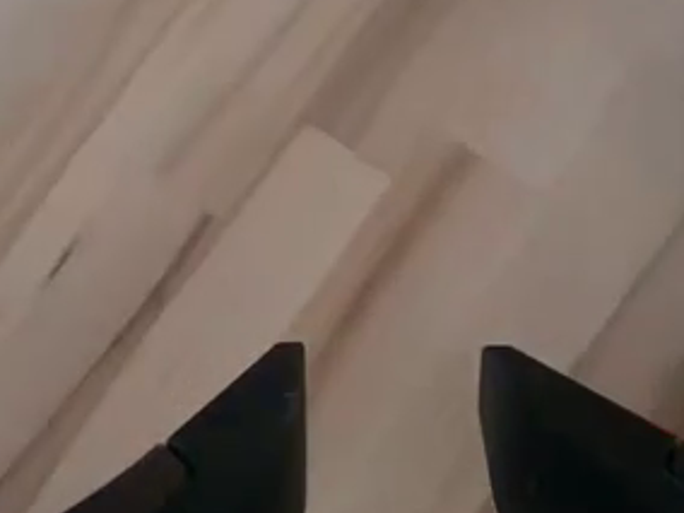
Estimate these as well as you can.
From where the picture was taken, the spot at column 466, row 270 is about 291mm away.
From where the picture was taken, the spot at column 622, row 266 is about 284mm away.
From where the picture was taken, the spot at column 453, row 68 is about 301mm away.
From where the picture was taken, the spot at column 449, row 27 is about 304mm away.
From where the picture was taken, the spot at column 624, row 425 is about 80mm away.
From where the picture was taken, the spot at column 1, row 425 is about 303mm away.
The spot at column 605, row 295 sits 284mm from the camera.
